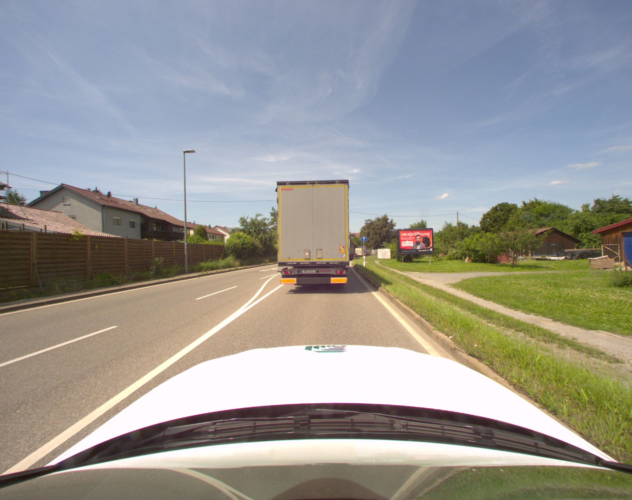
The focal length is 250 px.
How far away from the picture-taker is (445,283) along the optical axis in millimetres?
13839

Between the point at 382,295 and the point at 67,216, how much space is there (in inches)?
1607

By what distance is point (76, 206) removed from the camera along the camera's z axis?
3198 cm

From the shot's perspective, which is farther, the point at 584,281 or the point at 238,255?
the point at 238,255

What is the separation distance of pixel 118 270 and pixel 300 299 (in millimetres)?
9652

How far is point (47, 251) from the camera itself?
908cm

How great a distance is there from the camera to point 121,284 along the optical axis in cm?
1139

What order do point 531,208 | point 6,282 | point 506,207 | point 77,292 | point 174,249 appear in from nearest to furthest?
point 6,282, point 77,292, point 174,249, point 531,208, point 506,207

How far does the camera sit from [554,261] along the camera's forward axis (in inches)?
1106

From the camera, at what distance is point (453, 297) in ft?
30.7

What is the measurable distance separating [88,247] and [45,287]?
2.25 m

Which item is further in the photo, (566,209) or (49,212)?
(566,209)

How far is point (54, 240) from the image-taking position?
9.37m

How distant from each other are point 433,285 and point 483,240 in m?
15.0

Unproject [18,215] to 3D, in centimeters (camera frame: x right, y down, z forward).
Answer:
(-2535, -289, 2229)

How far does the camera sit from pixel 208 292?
9.72 meters

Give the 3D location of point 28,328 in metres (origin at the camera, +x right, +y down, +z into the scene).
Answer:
(-5.93, 1.59, 5.39)

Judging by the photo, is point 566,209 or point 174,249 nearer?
point 174,249

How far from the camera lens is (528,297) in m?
8.92

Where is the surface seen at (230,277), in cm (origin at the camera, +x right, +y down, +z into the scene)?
(-514, 161, 1546)

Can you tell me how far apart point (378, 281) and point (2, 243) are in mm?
12446

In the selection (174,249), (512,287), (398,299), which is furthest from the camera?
(174,249)

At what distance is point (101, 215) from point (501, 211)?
7677 cm
